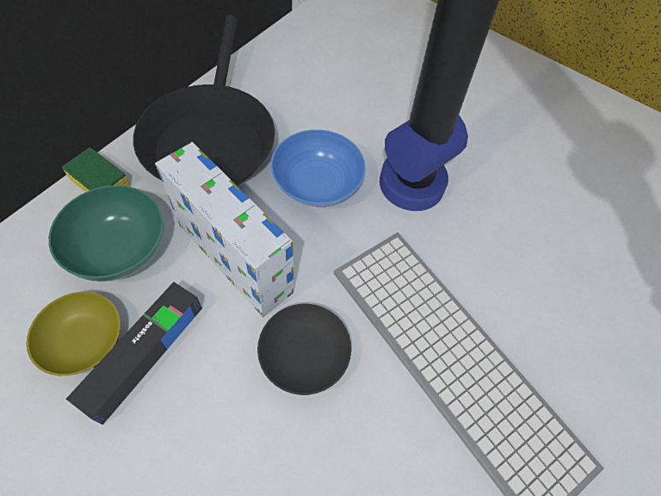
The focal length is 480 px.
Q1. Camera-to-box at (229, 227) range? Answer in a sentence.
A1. The camera's distance to the box at (229, 227) comes out to 23.9 inches.

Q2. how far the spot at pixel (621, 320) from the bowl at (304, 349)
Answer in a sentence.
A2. Taking depth into account, the spot at pixel (621, 320) and the bowl at (304, 349) are 19.7 inches apart.

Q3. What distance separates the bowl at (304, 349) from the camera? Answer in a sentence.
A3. By my estimate, the bowl at (304, 349) is 27.4 inches from the camera.

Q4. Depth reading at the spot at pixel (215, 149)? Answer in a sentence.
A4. The camera is separated from the spot at pixel (215, 149) by 34.2 inches.

